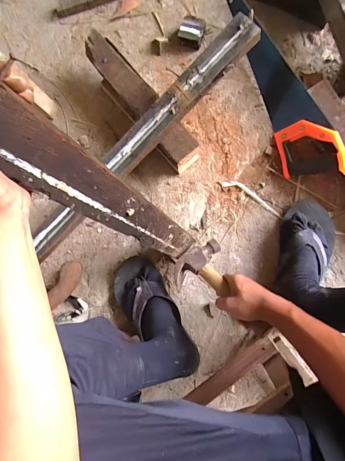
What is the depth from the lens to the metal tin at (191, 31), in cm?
67.0
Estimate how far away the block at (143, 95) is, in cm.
64.8
